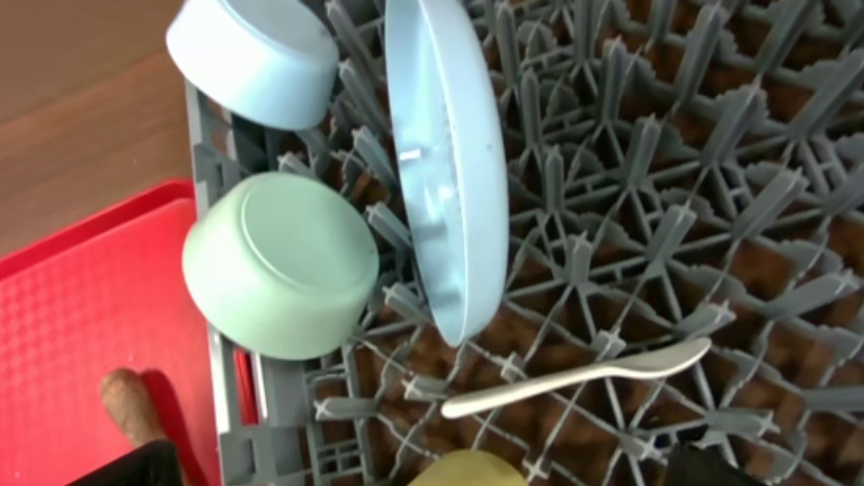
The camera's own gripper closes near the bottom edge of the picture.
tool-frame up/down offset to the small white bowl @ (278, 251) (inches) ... down 1.1
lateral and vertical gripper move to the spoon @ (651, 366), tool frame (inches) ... right 5.0, then down 3.6
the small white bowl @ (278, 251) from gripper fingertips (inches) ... 8.0
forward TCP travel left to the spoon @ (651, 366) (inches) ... 6.6
